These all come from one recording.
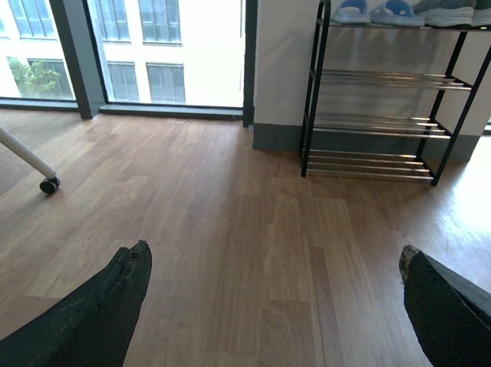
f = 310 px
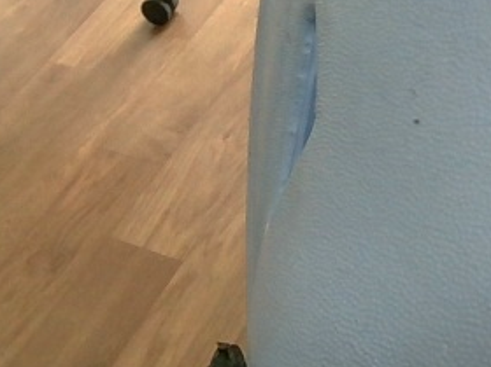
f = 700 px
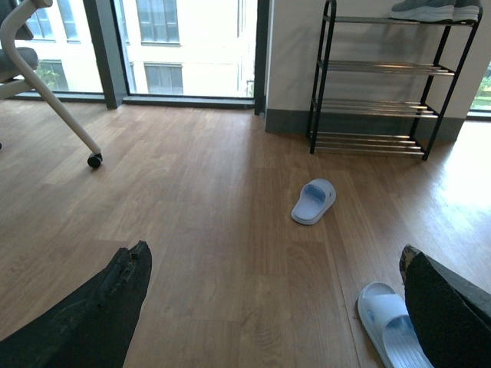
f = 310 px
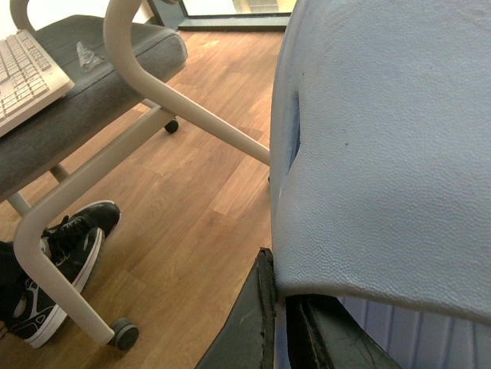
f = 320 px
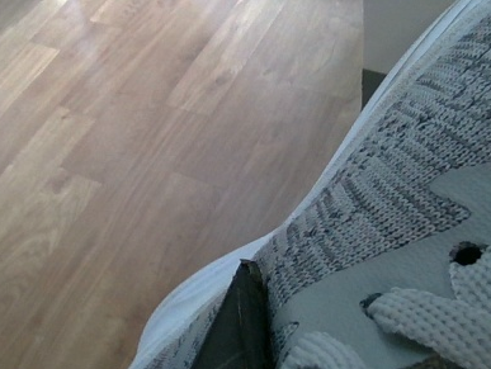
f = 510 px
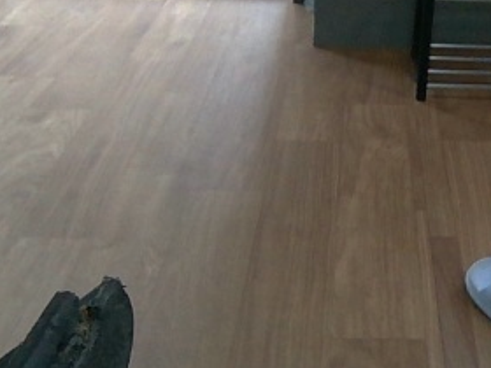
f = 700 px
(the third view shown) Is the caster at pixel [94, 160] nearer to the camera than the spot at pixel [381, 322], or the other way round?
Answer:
spot at pixel [381, 322]
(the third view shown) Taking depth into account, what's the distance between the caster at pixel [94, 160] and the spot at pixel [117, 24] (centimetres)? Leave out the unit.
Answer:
93.3
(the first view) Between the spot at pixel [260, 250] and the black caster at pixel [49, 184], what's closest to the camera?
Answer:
spot at pixel [260, 250]
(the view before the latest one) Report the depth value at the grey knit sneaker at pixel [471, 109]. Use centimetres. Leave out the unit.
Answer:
8.5
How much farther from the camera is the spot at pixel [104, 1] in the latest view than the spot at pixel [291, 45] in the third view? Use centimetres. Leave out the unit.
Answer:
45.6
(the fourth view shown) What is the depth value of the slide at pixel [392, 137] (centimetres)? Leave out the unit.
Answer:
6.3
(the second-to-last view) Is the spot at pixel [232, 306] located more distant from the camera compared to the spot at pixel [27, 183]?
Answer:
no
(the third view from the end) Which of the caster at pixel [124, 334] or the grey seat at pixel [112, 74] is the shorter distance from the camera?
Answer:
grey seat
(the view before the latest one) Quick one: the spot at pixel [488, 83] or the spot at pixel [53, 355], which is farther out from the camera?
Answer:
spot at pixel [53, 355]
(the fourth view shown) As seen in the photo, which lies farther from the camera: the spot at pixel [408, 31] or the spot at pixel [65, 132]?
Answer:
spot at pixel [65, 132]
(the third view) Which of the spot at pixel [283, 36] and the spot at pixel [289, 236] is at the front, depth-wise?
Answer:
spot at pixel [289, 236]
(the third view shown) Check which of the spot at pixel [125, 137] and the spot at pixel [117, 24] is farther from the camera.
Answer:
spot at pixel [117, 24]
